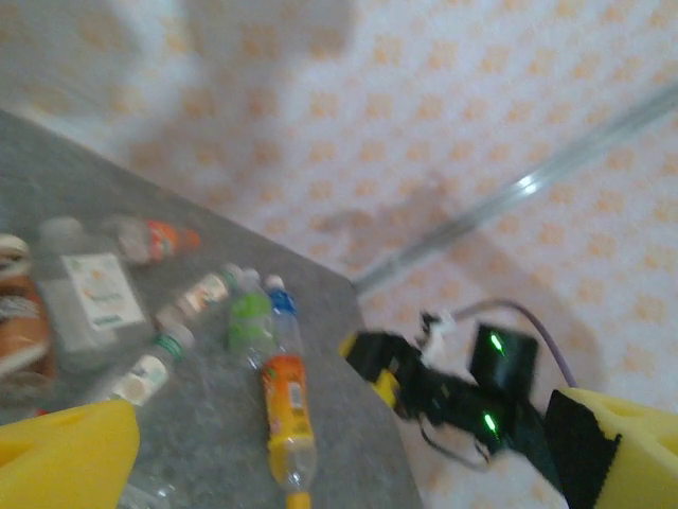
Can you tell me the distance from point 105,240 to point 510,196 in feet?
2.667

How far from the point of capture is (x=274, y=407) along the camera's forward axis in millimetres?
581

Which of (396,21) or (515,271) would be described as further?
(515,271)

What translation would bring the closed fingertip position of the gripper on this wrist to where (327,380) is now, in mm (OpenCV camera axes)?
(-12, 198, 684)

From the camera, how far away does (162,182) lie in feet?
2.267

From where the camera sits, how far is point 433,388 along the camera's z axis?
47.5 cm

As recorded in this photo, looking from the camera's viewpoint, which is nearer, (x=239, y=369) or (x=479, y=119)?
(x=239, y=369)

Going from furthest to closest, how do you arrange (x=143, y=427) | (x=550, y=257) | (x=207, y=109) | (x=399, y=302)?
(x=399, y=302) > (x=550, y=257) > (x=207, y=109) > (x=143, y=427)

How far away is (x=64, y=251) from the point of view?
43.0 cm

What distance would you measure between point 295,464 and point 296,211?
46.6 cm

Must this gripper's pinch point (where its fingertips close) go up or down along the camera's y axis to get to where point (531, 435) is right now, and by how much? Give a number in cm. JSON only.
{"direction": "down", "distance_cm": 14.1}

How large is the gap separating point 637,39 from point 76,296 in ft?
3.006

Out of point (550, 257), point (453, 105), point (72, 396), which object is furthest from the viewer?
point (550, 257)

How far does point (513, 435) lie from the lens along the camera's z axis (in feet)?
1.381

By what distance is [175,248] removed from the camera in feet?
1.883

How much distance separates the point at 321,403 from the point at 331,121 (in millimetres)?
479

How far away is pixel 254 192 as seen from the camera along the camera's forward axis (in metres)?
0.765

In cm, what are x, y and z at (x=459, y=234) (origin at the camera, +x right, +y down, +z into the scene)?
(29.8, -4.9, 99.0)

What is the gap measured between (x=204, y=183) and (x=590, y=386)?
0.772 metres

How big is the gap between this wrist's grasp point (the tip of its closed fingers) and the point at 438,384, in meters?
0.415

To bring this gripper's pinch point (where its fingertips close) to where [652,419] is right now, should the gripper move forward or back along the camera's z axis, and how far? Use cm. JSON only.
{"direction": "back", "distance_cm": 2.1}

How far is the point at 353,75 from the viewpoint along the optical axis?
623 mm

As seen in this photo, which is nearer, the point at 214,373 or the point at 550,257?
the point at 214,373

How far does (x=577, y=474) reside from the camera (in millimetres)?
81

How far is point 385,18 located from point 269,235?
0.466 meters

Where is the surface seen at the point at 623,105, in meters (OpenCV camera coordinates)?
(0.576, -0.298, 0.821)

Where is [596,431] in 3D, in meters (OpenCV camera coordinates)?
(0.048, 0.032, 0.074)
